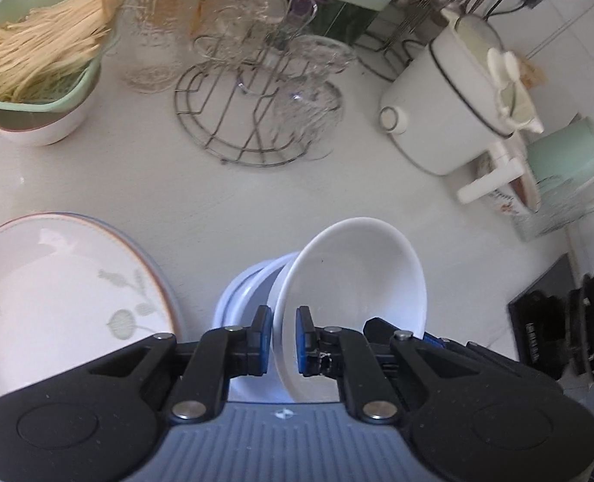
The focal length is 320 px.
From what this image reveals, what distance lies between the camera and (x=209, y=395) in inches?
2.53

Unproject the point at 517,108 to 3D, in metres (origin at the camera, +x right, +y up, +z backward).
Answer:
(0.328, 0.195, -0.366)

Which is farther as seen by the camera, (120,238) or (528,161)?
(528,161)

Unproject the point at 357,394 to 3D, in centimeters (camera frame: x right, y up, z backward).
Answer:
(1.4, -3.5, -6.7)

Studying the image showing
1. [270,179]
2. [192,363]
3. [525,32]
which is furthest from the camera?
[525,32]

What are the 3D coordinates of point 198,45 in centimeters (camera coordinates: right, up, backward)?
(-9.4, 19.1, -26.4)

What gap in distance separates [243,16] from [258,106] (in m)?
0.11

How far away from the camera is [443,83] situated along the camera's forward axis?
327 millimetres

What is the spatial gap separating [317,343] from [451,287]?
13.45 inches

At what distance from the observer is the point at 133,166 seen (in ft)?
0.88

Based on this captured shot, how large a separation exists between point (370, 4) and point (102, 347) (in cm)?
49.2

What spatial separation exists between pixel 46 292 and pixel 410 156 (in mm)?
454

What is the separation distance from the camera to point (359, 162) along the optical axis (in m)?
0.39

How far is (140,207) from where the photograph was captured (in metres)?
0.26

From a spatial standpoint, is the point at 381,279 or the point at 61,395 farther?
the point at 381,279

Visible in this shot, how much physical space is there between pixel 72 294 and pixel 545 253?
0.83 m

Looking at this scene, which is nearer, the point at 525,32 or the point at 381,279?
the point at 381,279

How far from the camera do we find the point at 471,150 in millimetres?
377

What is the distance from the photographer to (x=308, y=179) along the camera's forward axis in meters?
0.35

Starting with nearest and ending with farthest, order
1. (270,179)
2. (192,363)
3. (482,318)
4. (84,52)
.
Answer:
1. (192,363)
2. (84,52)
3. (270,179)
4. (482,318)

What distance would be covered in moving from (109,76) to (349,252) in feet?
1.05

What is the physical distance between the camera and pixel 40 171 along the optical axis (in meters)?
0.23

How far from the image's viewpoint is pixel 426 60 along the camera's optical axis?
343 mm
